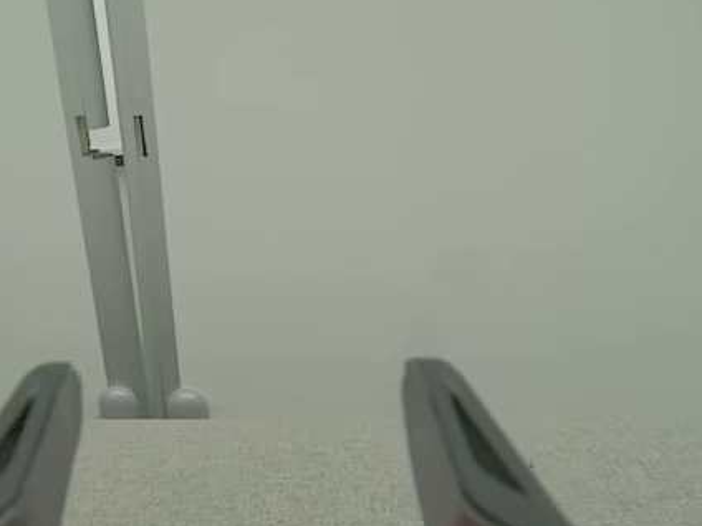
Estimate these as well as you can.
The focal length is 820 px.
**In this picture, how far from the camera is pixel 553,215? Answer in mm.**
727 millimetres.

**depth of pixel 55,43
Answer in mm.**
669 millimetres.

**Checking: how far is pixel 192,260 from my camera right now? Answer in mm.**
726 millimetres.

